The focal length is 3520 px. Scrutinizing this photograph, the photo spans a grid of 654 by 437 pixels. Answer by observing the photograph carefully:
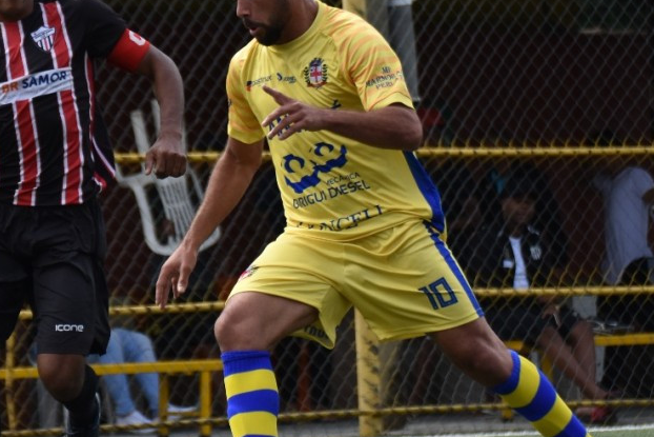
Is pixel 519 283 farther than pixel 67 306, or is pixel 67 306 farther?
pixel 519 283

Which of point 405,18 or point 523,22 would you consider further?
point 523,22

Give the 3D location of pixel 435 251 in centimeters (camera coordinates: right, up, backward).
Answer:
(32, -10, -1049)

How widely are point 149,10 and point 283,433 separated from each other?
6.15 m

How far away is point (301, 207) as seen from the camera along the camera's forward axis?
10.6m

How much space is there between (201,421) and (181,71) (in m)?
8.39

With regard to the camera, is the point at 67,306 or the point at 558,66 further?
the point at 558,66

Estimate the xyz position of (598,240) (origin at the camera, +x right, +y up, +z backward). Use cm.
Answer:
(185, -15, -2404)

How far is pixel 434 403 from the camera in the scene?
20511mm

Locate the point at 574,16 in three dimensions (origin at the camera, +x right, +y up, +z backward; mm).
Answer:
(1945, 1586, -27647)

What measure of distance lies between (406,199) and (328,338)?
0.47 m

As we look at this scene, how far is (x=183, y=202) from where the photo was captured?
22514 mm

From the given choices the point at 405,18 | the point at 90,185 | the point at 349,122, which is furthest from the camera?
the point at 405,18

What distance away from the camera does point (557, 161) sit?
73.9ft

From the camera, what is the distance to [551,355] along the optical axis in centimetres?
1890

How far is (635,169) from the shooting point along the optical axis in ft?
71.6

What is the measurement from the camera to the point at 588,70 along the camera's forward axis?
27.5 metres

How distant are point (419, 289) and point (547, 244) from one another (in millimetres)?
9653

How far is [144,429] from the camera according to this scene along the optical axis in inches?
700

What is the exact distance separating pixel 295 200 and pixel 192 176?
12.3 metres

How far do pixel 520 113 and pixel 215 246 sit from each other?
469 cm

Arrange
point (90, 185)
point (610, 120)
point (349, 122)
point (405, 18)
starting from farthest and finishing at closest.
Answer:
point (610, 120) > point (405, 18) > point (90, 185) > point (349, 122)

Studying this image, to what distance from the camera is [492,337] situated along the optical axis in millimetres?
10317
